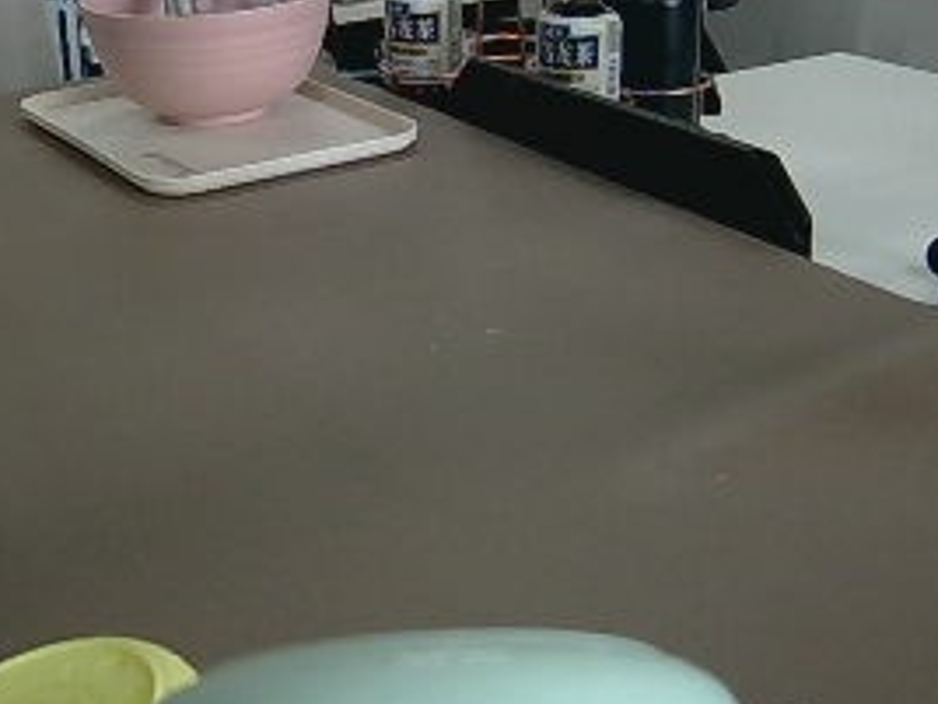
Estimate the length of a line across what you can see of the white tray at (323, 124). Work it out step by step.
Actual span ≈ 26.5 cm
Opposite edges: (61, 138), (414, 138)
Span in the image = 414 - 61 = 353 px
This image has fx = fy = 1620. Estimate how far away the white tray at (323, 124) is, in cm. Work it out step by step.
Distance from the camera = focal length * actual span / span in the image = 1620 * 26.5 / 353 = 121.6 cm
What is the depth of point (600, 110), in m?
1.08
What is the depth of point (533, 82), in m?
1.15
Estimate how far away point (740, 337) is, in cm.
81.1
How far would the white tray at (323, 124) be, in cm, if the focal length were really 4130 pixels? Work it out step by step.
Distance from the camera = focal length * actual span / span in the image = 4130 * 26.5 / 353 = 310.0 cm
